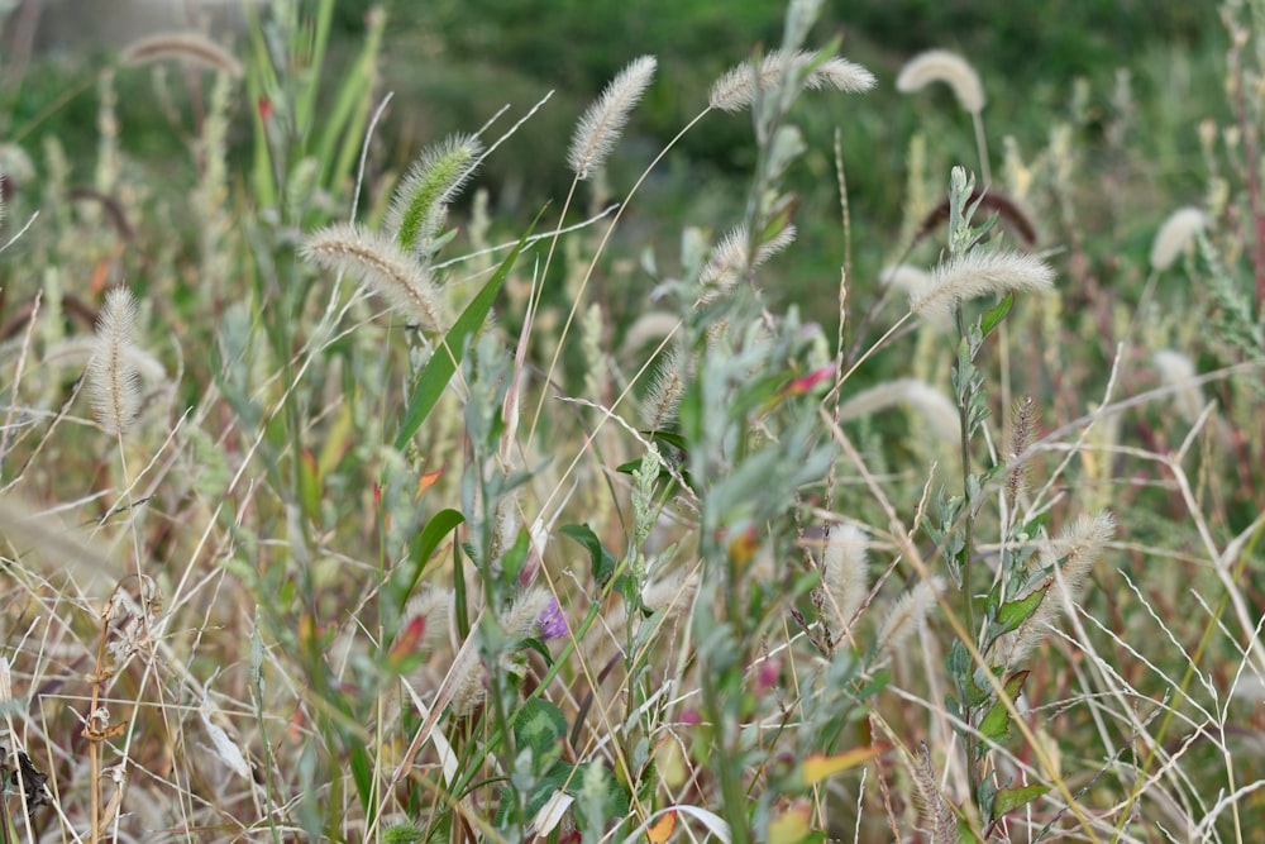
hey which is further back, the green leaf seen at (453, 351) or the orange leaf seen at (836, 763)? The green leaf.
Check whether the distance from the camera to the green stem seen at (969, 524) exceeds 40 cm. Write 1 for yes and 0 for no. 1
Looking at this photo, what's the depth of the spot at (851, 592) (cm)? Around 89.5 cm.
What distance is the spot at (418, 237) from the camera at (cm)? Around 88.6 cm.
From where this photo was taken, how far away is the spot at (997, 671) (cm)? Around 86.2 cm.
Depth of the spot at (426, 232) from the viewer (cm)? Around 88.9 cm.
